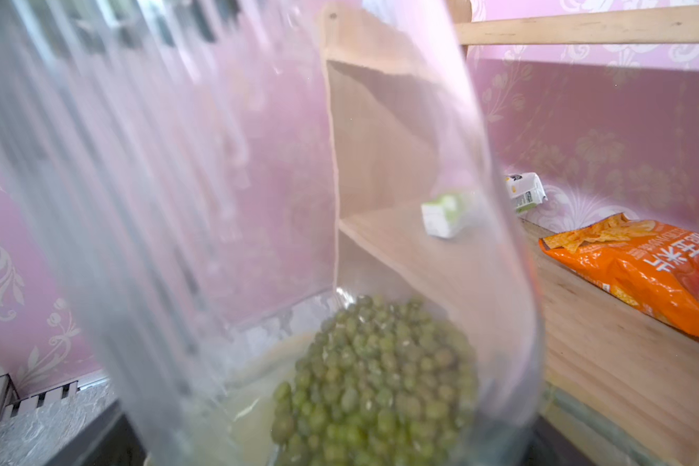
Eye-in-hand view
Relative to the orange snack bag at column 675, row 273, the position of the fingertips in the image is lower.
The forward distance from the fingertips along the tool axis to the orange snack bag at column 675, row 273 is 0.165 meters.
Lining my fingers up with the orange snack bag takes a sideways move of 0.287 meters to the right.
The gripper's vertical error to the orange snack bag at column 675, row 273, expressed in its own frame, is 0.085 meters down.
